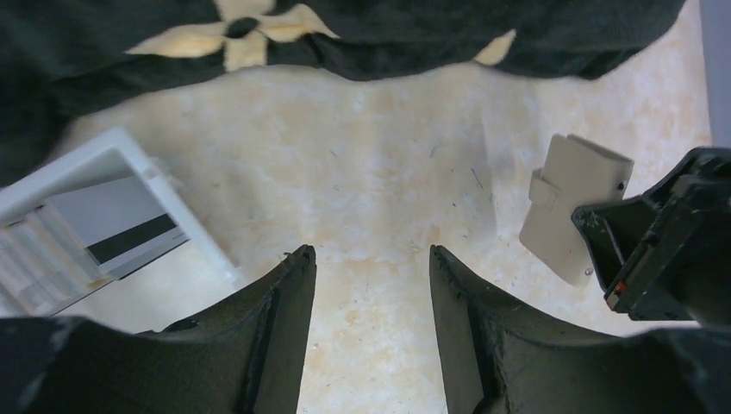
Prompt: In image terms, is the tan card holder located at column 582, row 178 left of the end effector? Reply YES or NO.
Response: NO

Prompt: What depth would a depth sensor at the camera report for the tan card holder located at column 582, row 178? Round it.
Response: ~11 inches

